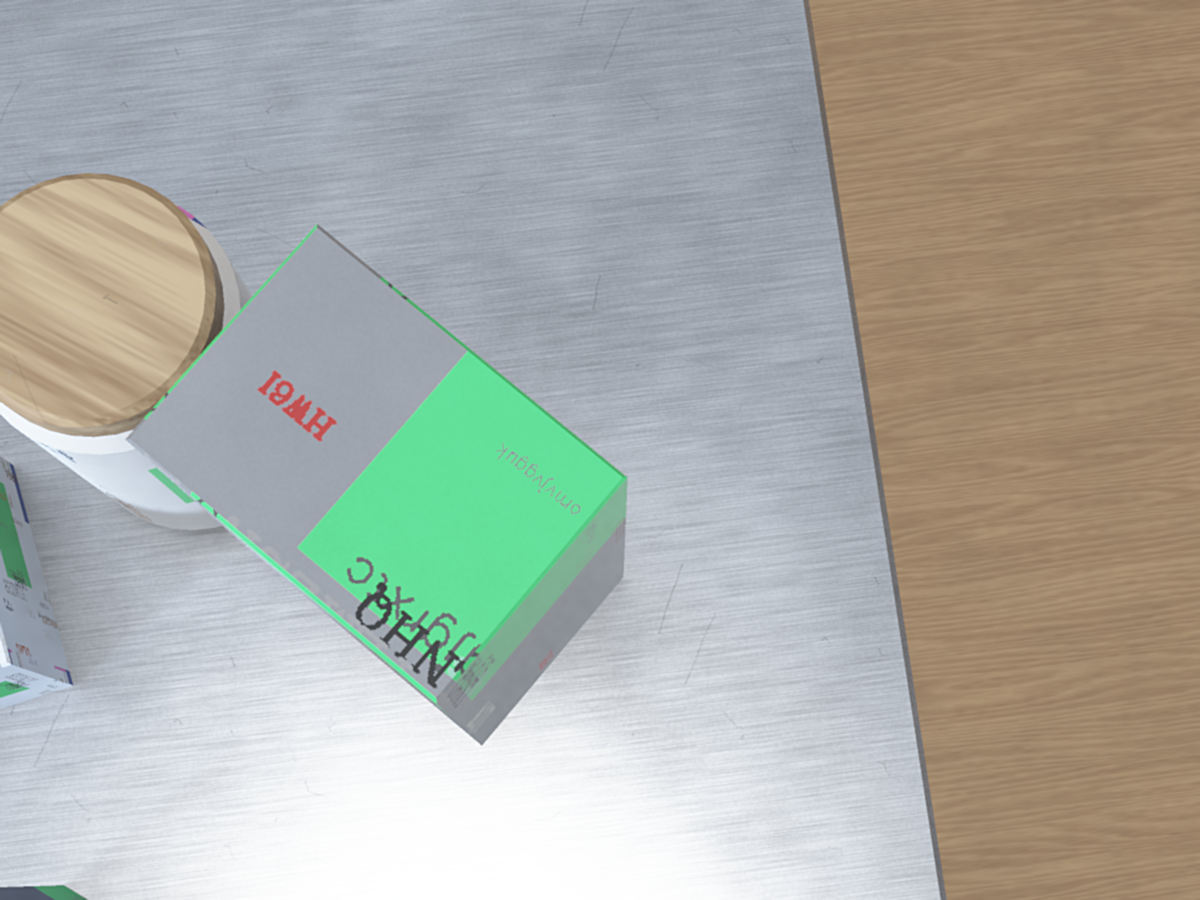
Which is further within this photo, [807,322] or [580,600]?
[807,322]

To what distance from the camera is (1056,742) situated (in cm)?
125.0

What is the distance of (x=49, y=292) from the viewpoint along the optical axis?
478mm

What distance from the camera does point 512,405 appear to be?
1.484 ft

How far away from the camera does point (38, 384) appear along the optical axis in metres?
0.474

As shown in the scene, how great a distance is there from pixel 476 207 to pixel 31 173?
13.2 cm

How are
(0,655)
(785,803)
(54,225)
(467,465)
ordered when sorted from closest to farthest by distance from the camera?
(467,465) → (54,225) → (0,655) → (785,803)

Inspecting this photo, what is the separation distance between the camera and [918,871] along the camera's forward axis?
58.8 centimetres

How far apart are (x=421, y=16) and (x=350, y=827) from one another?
23.9cm

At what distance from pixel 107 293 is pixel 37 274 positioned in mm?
17

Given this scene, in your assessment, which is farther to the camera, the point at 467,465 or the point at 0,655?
the point at 0,655

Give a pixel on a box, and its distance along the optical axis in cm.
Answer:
[395, 482], 44.9 cm

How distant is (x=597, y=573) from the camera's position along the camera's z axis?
53.5 centimetres

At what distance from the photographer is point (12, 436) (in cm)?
61.3

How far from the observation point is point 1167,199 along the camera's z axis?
1.313 metres

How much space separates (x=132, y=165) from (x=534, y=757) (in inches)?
8.27

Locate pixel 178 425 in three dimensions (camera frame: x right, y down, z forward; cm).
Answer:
(-8.9, -0.5, 45.2)

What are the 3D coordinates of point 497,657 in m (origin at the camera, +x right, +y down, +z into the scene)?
(-0.023, 0.046, 0.476)
